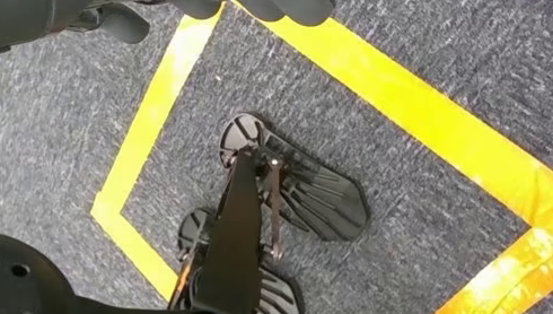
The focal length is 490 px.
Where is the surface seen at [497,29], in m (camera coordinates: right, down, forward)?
(0.214, -0.125, 0.509)

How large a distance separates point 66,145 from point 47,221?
0.185 m

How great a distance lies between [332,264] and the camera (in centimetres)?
63.8

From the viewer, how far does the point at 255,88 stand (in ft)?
2.136

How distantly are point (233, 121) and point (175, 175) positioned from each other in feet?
0.505

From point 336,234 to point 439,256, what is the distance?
0.115 metres

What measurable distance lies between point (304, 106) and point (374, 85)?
91mm

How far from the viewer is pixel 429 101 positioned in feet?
1.802

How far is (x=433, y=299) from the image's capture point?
23.14 inches

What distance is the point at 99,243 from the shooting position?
34.40 inches

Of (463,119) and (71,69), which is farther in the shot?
(71,69)

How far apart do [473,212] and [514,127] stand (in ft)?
0.322

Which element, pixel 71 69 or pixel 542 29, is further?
pixel 71 69

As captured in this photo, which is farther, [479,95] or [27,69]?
[27,69]

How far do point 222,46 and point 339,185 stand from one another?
246 mm

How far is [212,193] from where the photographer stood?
0.716 metres

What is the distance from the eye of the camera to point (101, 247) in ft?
2.866

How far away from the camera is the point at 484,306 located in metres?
0.564

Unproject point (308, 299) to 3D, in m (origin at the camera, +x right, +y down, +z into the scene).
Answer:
(0.039, 0.188, 0.663)

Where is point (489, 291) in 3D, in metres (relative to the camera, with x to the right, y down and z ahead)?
(0.223, 0.143, 0.560)

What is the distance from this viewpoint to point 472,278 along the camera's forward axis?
566 millimetres
